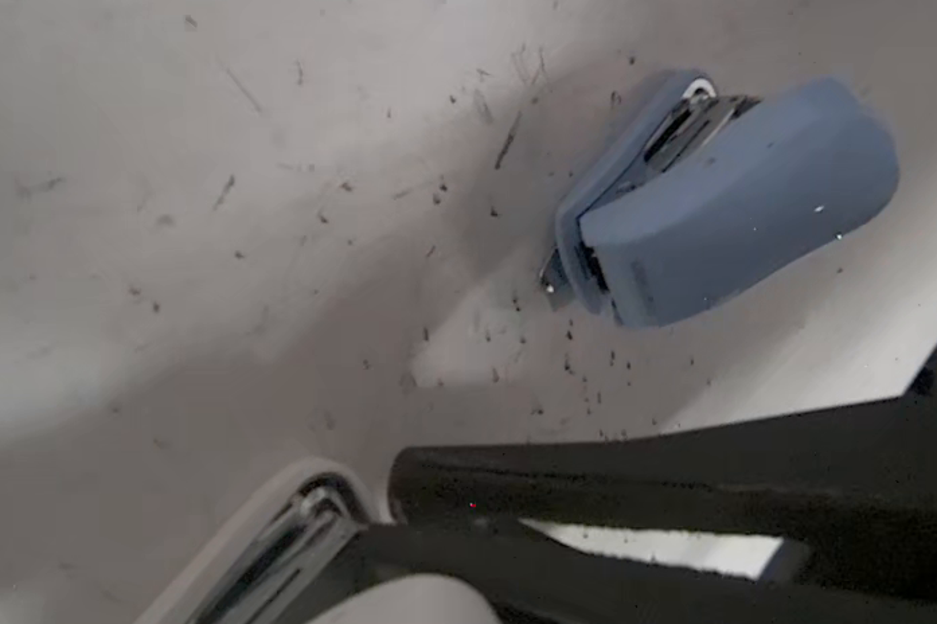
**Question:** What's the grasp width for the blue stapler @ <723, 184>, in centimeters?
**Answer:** ~6.2 cm

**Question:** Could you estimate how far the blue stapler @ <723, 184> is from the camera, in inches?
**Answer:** ~6.3 in

